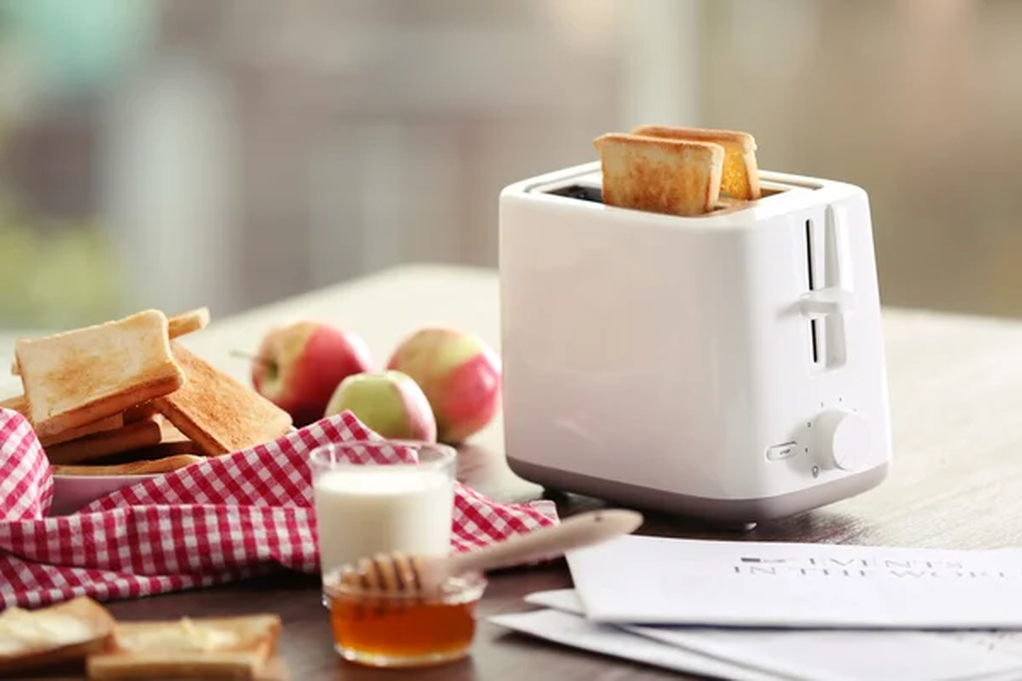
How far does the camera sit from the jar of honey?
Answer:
1.37 metres
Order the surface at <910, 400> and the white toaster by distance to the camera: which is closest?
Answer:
The white toaster
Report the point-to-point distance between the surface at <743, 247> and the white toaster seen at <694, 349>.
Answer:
0.07 metres
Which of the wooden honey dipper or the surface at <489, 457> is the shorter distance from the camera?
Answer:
The wooden honey dipper
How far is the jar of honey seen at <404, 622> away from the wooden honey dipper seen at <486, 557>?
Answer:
0.05 metres
